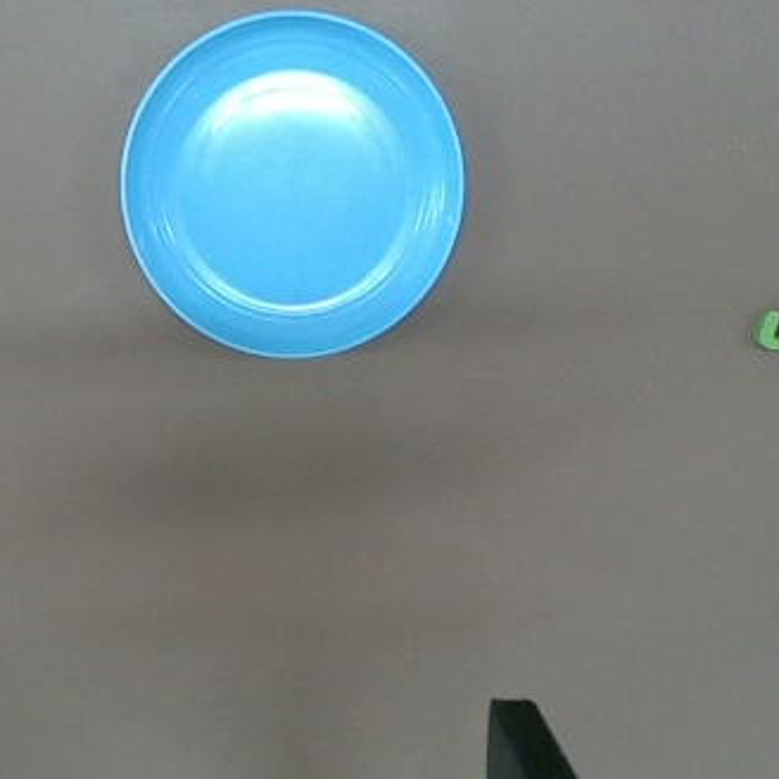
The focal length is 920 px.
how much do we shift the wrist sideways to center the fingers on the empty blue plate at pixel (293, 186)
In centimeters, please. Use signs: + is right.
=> 1.9
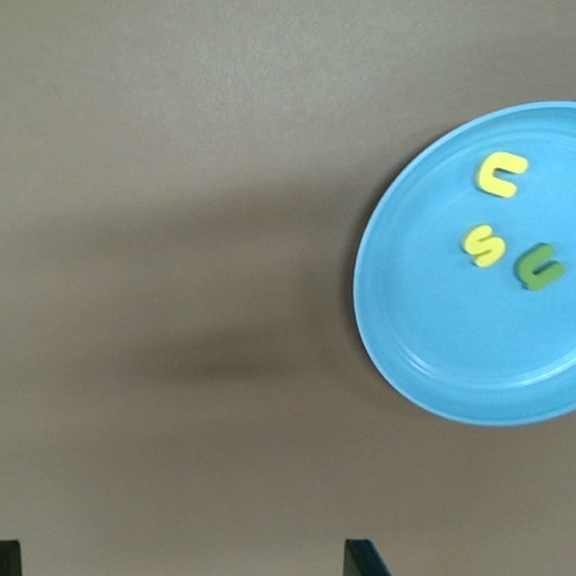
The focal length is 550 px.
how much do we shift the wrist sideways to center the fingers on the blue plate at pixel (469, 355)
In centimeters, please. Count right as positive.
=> 17.3
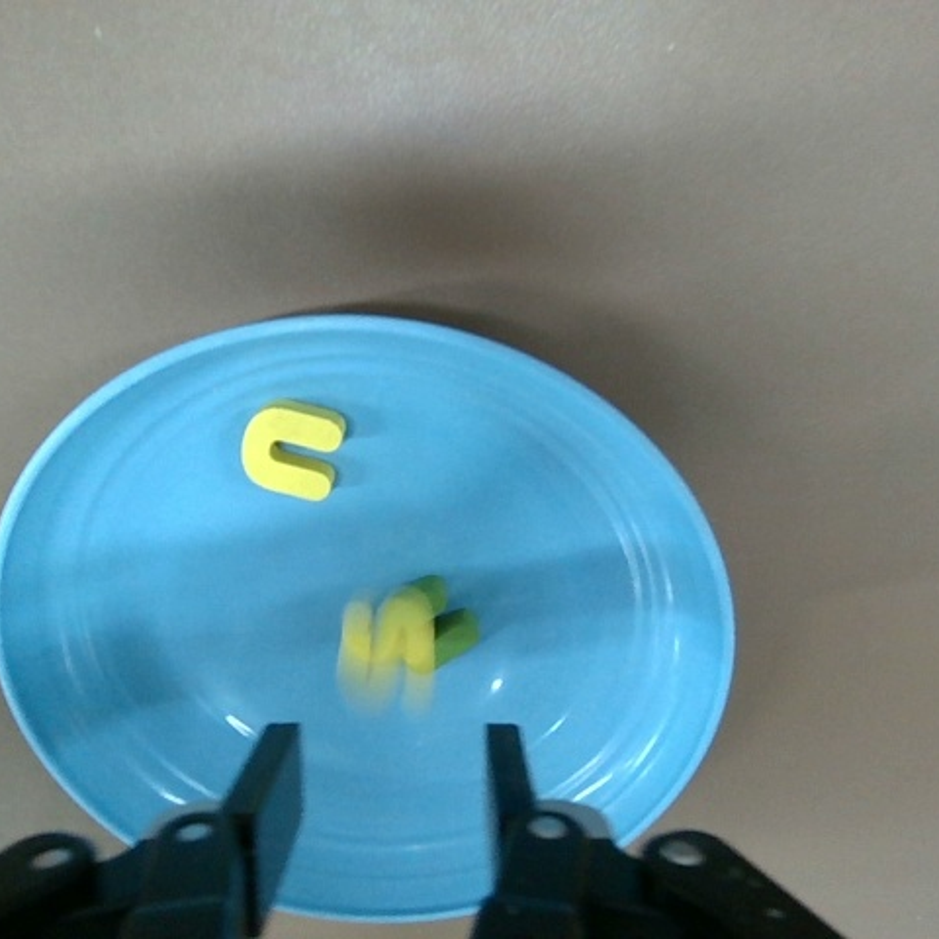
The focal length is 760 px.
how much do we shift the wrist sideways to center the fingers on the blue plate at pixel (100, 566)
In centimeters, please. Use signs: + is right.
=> -8.1
